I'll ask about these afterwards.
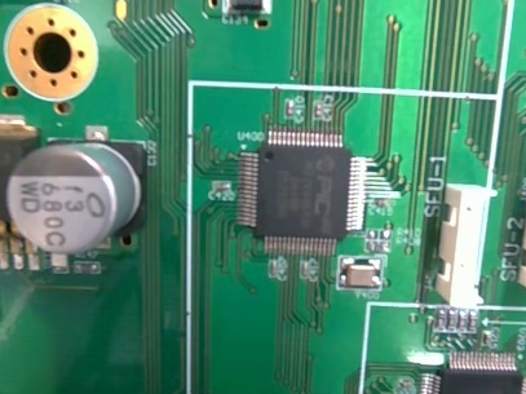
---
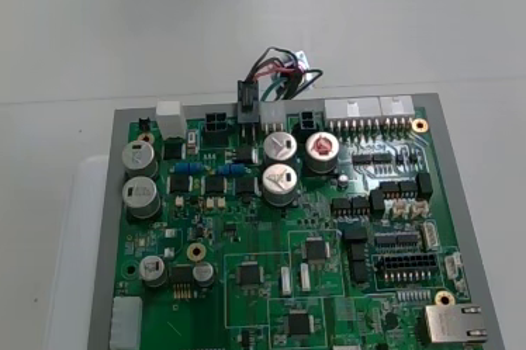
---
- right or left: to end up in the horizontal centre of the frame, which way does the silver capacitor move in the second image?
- right
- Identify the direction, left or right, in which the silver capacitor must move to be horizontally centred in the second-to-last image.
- right
